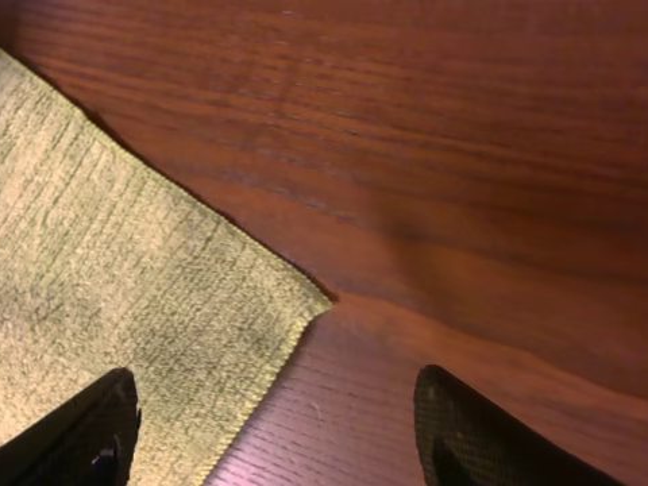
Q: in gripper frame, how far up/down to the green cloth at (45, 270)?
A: down: 1.2 inches
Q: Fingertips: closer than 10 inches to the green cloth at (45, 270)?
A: yes
